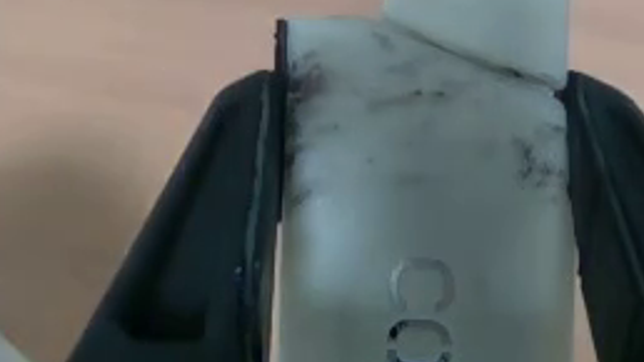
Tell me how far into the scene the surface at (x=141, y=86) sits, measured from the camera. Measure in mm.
569
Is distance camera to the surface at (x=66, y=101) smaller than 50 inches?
Yep.
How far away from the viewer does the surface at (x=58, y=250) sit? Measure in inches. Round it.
20
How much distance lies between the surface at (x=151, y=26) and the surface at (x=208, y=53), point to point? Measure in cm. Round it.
5
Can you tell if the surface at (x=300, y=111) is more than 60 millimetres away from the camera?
Yep.
